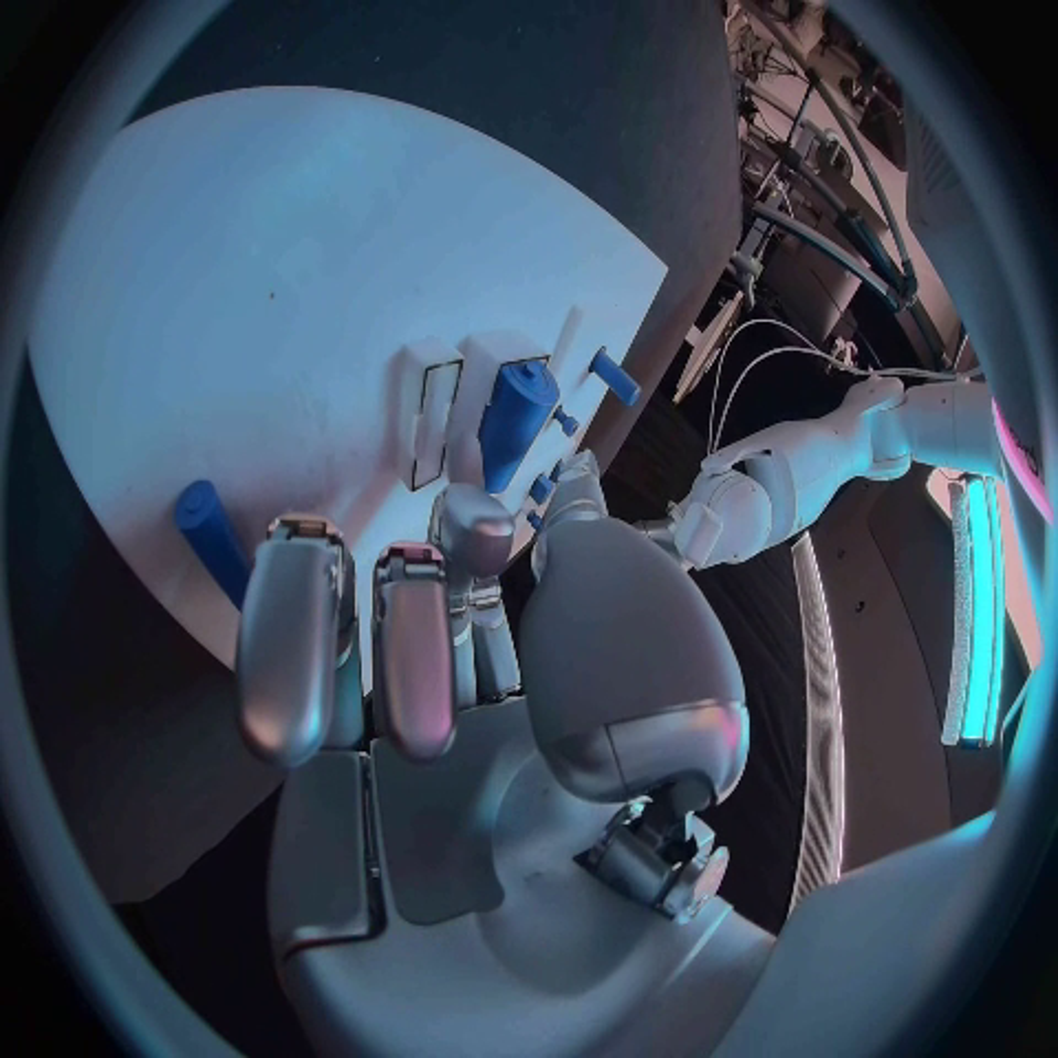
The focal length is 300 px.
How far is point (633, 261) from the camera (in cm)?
18.3
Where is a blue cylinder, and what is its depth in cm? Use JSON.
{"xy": [523, 395], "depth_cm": 12.5}
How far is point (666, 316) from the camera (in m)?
0.34
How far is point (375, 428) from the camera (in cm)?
11.0
